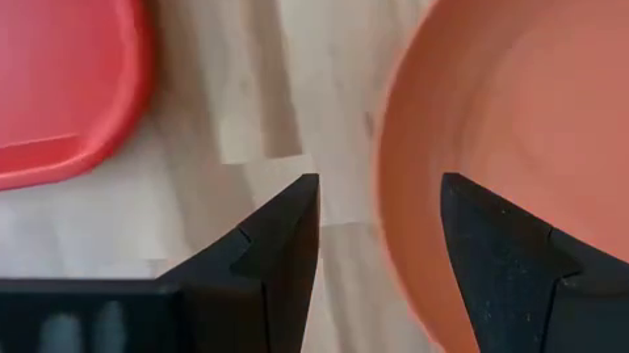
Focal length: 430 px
the red tray at column 36, row 51 lateral offset from the jaws (inches; count right as positive) = -7.0
forward reach from the jaw tips to the red tray at column 36, row 51 (inches) = 5.1
